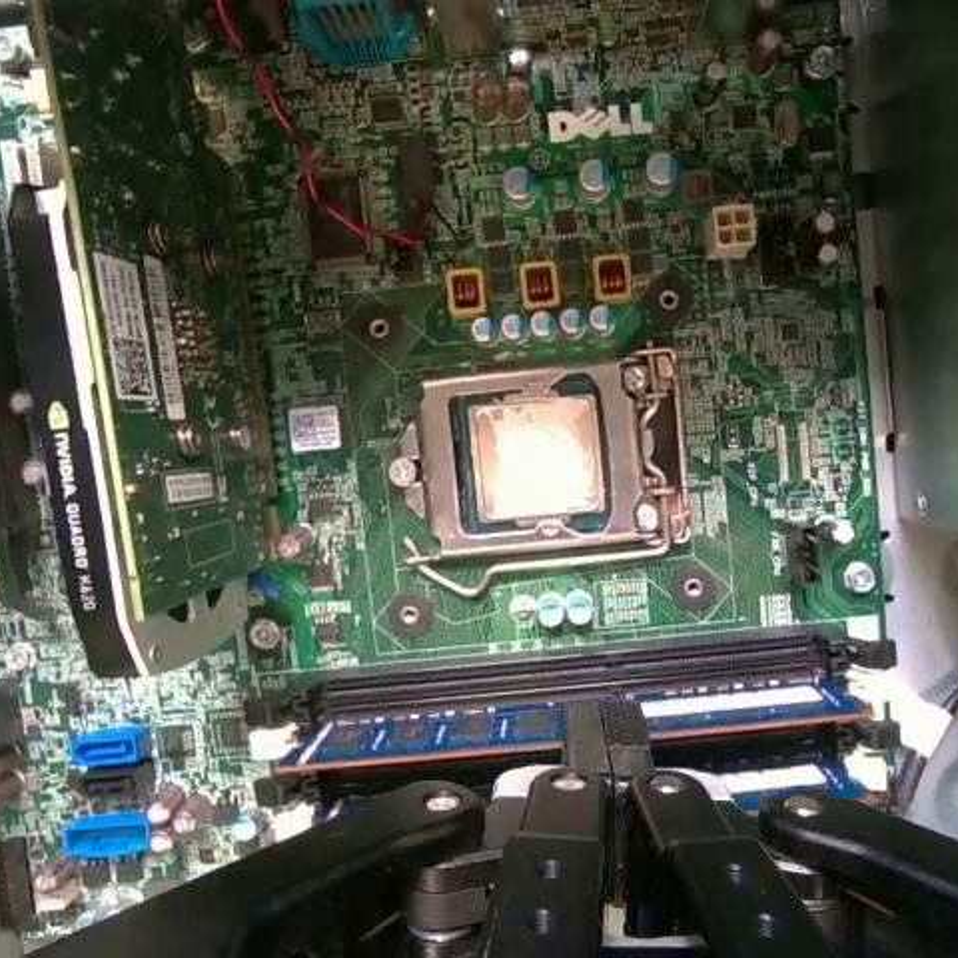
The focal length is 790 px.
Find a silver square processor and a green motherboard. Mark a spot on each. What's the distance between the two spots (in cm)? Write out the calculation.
Silver square processor: pixel (537, 444), depth ≈ 20.1 cm
Green motherboard: pixel (527, 404), depth ≈ 20.0 cm
Difference across the image ≈ 1.0 cm
Depth difference = 20.1 - 20.0 = 0.1 cm
Total distance = sqrt(difference across the image^2 + depth difference^2) = sqrt(1.0^2 + 0.1^2) = 1.0 cm
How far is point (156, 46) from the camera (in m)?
0.168
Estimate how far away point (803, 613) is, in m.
0.208
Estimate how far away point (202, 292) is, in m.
0.173
